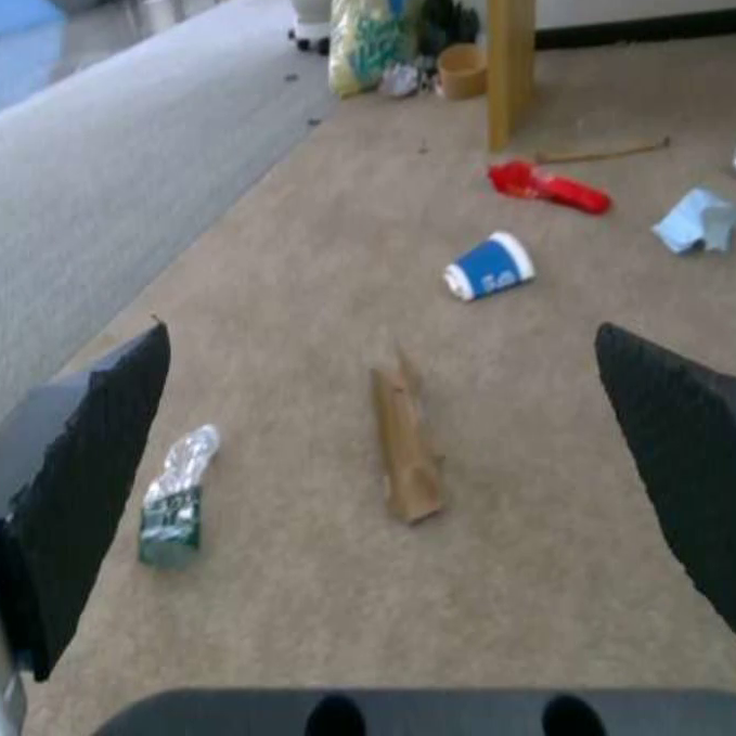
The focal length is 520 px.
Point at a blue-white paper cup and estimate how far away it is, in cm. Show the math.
Pixel: (499, 262)
Edges: (454, 294), (523, 248)
Apparent span = √((523 − 454)² + (294 − 248)²) = 83 px
Real span ≈ 12.3 cm
Depth = focal length × real span / apparent span = 520 × 12.3 / 83 = 77.1 cm
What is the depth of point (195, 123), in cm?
185.0
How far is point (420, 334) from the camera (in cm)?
77.2
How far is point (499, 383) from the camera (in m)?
0.674
